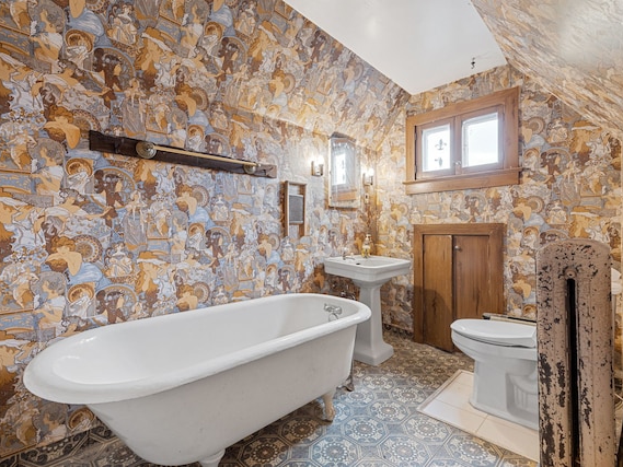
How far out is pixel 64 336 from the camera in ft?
5.79

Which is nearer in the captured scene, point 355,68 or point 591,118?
point 591,118

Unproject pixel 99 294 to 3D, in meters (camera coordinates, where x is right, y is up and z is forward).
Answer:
(-1.24, -0.36, 1.88)

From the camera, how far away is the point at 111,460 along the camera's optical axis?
66.0 inches

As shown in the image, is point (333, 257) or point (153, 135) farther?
point (333, 257)

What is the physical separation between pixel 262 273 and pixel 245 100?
1.40 meters

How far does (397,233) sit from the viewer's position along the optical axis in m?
3.45

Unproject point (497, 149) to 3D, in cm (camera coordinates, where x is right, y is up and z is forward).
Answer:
(167, 75, 276)

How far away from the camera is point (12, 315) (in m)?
1.62

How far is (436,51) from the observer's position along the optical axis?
2.46 meters

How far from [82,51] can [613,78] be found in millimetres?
2466

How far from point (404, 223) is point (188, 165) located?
2235mm

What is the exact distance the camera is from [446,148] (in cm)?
310

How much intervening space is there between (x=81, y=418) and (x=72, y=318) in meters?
0.56

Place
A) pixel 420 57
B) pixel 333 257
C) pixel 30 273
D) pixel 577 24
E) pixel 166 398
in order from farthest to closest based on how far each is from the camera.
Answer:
pixel 333 257
pixel 420 57
pixel 30 273
pixel 166 398
pixel 577 24

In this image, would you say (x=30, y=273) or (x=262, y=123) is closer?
(x=30, y=273)

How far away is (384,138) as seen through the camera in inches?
141

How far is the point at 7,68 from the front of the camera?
158cm

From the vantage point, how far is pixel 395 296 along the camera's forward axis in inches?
136

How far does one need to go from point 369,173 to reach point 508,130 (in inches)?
55.6

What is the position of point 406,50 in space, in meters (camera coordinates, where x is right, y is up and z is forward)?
(0.76, 1.44, 2.46)

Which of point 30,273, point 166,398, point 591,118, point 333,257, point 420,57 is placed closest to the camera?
point 166,398

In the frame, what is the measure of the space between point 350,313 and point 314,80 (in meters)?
1.92
